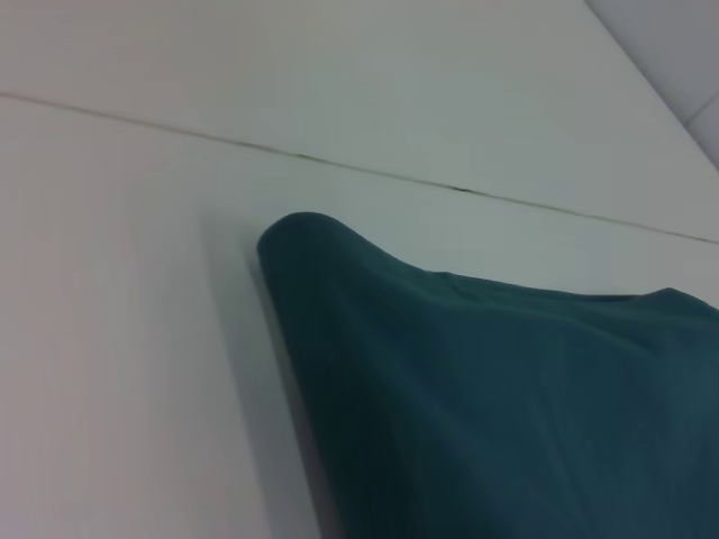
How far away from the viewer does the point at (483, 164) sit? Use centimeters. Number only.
45.0
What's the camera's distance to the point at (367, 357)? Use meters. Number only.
0.242
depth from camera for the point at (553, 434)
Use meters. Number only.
0.298
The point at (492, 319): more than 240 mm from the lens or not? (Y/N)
Y
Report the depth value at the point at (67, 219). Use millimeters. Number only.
240
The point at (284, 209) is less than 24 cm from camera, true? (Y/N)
N
